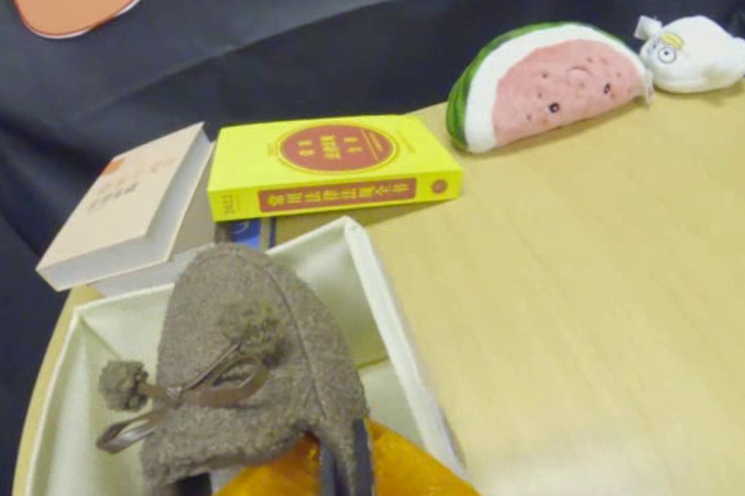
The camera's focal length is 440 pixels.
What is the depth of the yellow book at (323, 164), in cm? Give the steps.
Physical span ~ 26.3 cm
Edge pixels: (210, 175), (448, 152)
Span in pixels = sqrt((448 - 210)**2 + (175 - 152)**2) = 239 px
Depth = focal length * physical span / span in pixels = 440 * 26.3 / 239 = 48.4 cm
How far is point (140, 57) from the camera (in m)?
0.645
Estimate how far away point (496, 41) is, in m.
0.503
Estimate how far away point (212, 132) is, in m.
0.756
